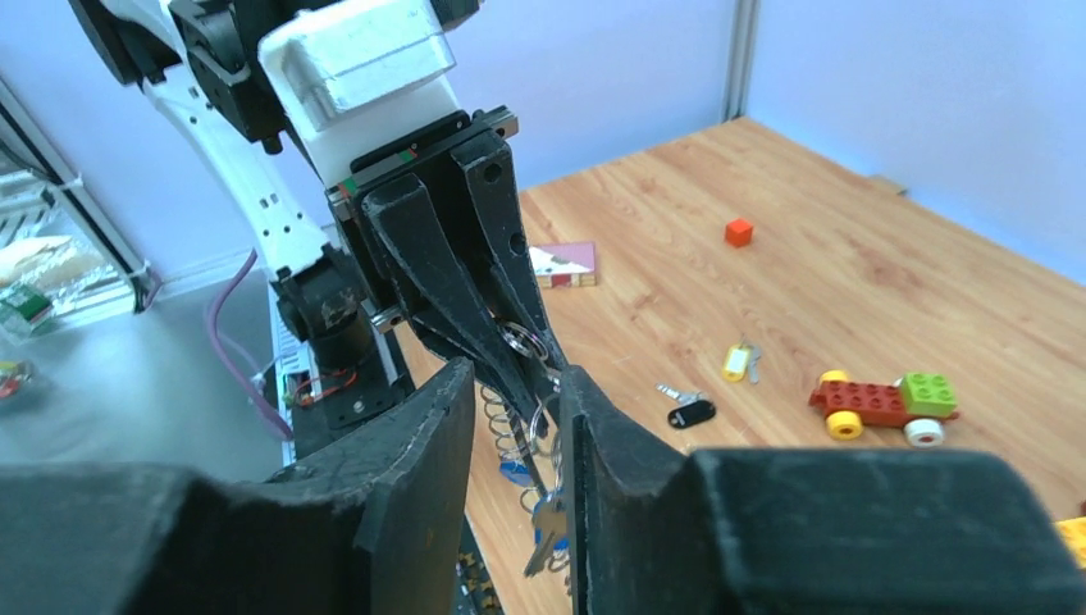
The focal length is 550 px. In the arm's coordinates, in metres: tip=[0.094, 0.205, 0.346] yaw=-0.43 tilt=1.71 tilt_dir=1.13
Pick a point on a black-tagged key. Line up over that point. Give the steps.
Black-tagged key: pixel (696, 413)
Spot straight below the gripper: (542, 505)
Offset right in the image ≈ 0.122 m
Offset up in the image ≈ 0.222 m
Image right, in the arm's axes = (cos(yaw), sin(yaw)) = (cos(-0.43), sin(-0.43)) = (0.909, -0.417)
Image up, in the arm's axes = (-sin(yaw), cos(yaw)) = (0.417, 0.909)
Move = offset right * image right + offset up * image up = 0.122 * (0.909, -0.417) + 0.222 * (0.417, 0.909) = (0.203, 0.151) m
Target = tip + move = (0.094, 0.205) + (0.203, 0.151) = (0.297, 0.356) m
Length of the move = sqrt(0.203^2 + 0.151^2) = 0.253 m
Lined up before the move (within 0.02 m)? 0.253 >= 0.02, so no
